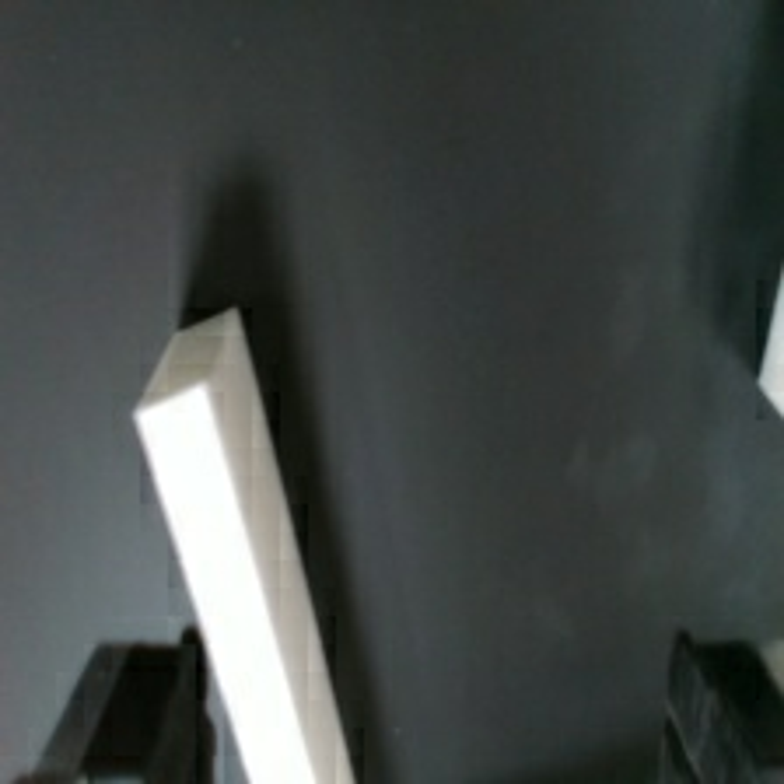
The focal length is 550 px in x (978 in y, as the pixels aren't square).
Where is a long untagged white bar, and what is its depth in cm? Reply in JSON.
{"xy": [201, 428], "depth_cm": 14.7}
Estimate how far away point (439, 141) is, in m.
0.157
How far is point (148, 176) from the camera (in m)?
0.160
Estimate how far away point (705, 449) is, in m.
0.181
